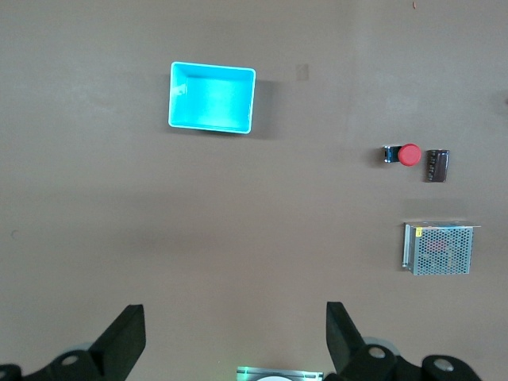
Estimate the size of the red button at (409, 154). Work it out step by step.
Actual size: about 4.1 cm
Opposite edges: (398, 154), (421, 154)
Size in the image = 421 - 398 = 23 px
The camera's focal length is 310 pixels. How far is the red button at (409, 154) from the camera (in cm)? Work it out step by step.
Distance from the camera = focal length * actual size / size in the image = 310 * 4.1 / 23 = 55.3 cm
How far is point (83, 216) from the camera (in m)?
0.638
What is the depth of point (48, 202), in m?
0.635
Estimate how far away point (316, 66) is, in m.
0.575
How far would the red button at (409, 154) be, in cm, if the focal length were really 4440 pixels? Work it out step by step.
Distance from the camera = focal length * actual size / size in the image = 4440 * 4.1 / 23 = 791.5 cm
